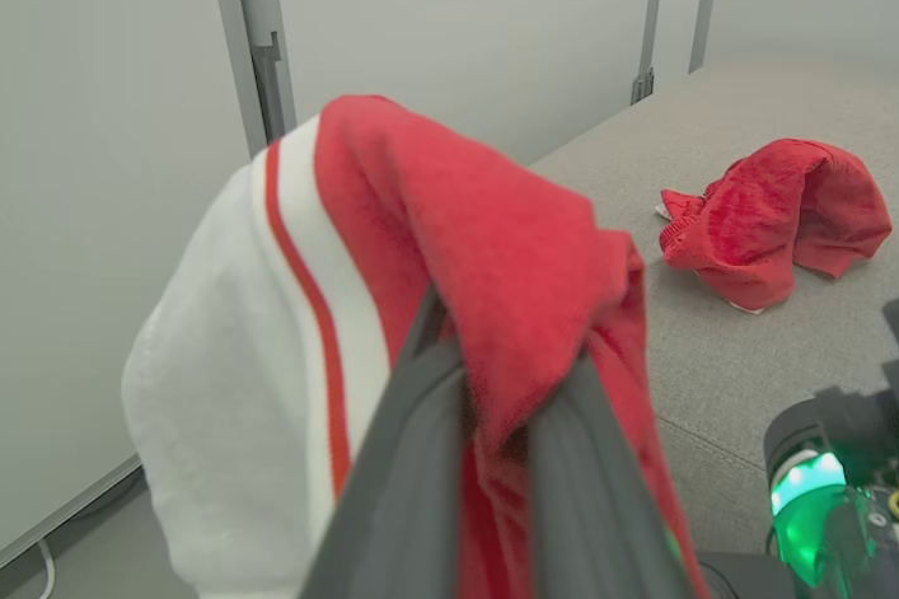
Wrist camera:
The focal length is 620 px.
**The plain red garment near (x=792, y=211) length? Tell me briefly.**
It's 16.8 cm long.

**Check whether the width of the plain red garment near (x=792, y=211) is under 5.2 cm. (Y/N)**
N

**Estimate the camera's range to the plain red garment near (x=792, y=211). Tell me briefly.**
The plain red garment near (x=792, y=211) sits about 46.4 cm away.

